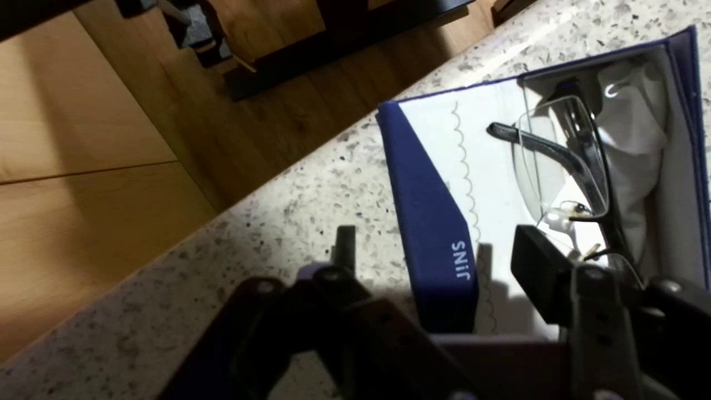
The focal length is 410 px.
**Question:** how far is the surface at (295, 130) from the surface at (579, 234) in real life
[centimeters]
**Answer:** Looks like 107.3 cm.

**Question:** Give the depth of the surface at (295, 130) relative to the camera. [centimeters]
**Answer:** Somewhere near 121.5 cm.

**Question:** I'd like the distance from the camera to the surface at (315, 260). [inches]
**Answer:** 8.5 in from the camera.

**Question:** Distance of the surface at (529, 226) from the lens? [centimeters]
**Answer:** 15.6 cm or so.

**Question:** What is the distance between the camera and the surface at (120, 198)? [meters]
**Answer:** Its depth is about 0.730 m.

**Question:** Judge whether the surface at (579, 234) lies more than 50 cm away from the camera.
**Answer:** no

